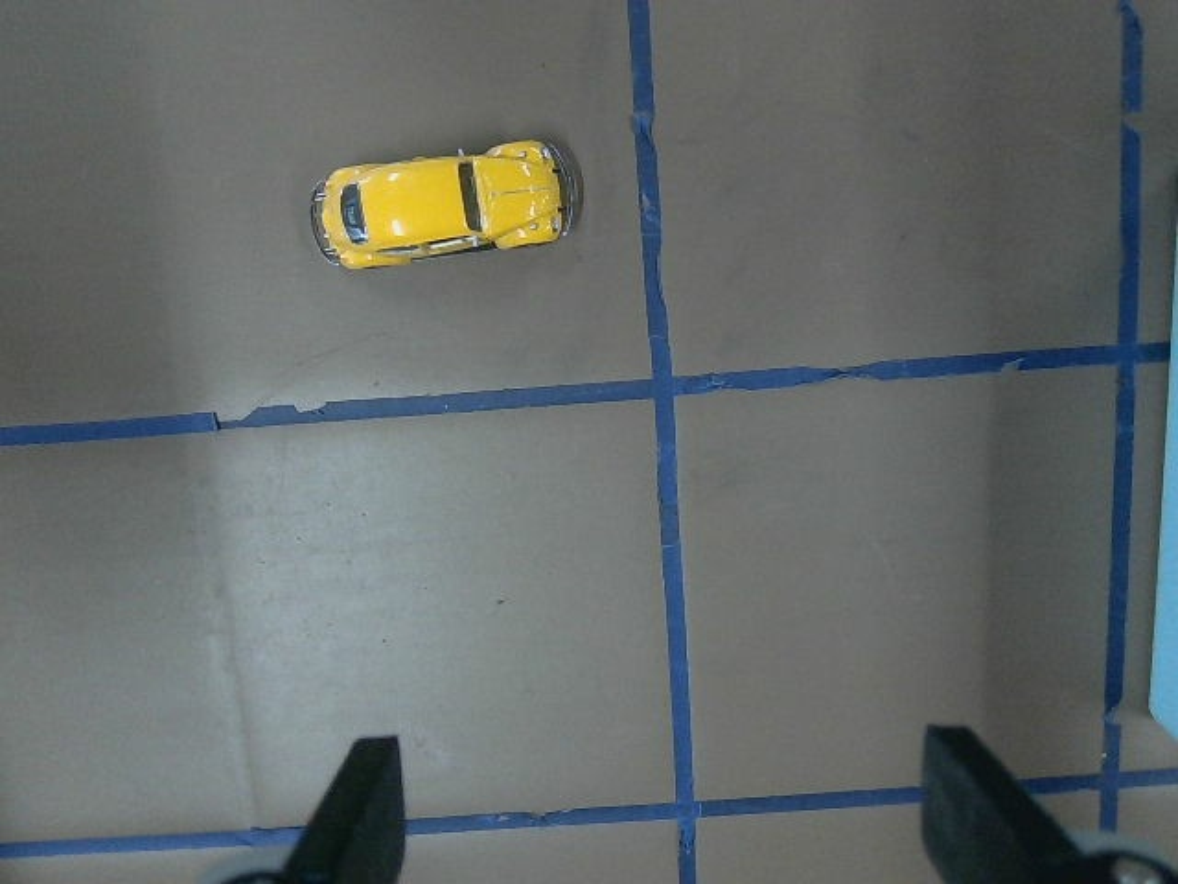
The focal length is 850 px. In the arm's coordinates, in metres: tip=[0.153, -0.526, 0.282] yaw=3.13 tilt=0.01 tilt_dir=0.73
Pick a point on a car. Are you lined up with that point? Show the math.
Car: pixel (512, 194)
Going straight down, the gripper lands at: (625, 491)
Gap right in the image ≈ -0.049 m
Gap up in the image ≈ 0.147 m
Image right, in the arm's axes = (cos(yaw), sin(yaw)) = (cos(3.13), sin(3.13)) = (-1.000, 0.012)
Image up, in the arm's axes = (-sin(yaw), cos(yaw)) = (-0.012, -1.000)
Move = gap right · image right + gap up · image up = -0.049 · (-1.000, 0.012) + 0.147 · (-0.012, -1.000) = (0.047, -0.148) m
New position = tip + move = (0.153, -0.526) + (0.047, -0.148) = (0.200, -0.674) m
Distance to move = √(0.047² + (-0.148)²) = 0.155 m
Lined up (within 0.02 m)? 0.155 ≥ 0.02, so no
